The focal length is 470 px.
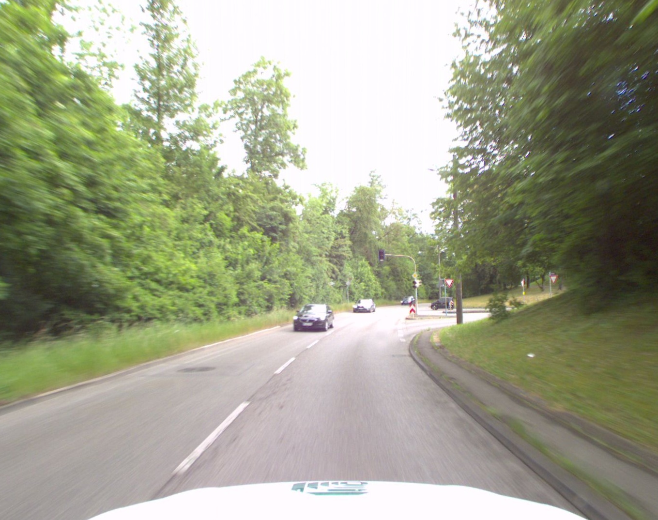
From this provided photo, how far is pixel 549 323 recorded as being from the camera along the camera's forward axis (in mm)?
11463

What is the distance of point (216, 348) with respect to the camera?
15.6 m

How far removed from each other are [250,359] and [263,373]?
2824mm

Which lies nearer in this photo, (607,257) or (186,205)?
(607,257)

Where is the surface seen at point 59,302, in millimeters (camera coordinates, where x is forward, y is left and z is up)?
(13174, 7675, -1227)

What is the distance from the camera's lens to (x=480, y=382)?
26.5 feet

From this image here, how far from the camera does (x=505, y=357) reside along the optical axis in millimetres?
9495

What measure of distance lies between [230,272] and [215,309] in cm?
339

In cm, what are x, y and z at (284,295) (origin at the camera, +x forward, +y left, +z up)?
(3279, 314, -253)

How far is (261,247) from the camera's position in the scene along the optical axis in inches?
1154

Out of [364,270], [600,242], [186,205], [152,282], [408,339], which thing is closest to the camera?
[600,242]

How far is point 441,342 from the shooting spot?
15.4 meters

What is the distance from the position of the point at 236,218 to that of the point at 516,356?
21.1 m

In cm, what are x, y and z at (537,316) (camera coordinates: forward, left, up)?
(1283, -569, -156)

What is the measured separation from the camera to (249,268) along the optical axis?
90.7 feet

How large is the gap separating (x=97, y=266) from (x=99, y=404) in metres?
5.66

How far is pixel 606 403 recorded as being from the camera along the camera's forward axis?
5.54 meters

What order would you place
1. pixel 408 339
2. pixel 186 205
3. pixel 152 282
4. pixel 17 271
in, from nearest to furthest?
1. pixel 17 271
2. pixel 152 282
3. pixel 408 339
4. pixel 186 205

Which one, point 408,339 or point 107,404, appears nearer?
point 107,404

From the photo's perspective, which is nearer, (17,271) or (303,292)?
(17,271)

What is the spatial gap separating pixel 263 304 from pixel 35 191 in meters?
18.9

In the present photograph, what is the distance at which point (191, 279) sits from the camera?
742 inches

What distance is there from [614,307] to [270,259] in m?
22.5
